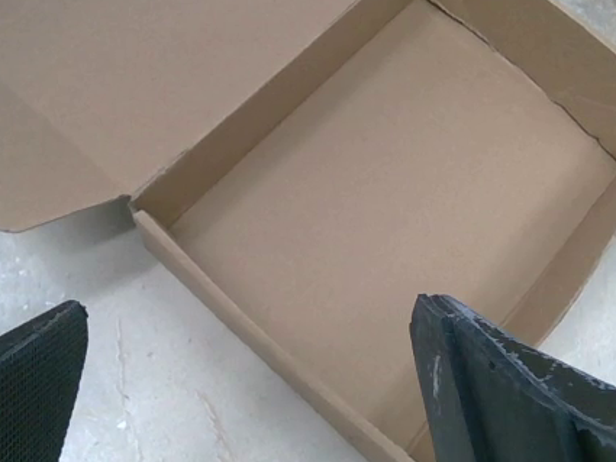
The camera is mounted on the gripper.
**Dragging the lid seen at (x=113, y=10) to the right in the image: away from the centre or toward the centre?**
toward the centre

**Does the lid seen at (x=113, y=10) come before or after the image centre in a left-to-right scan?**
before

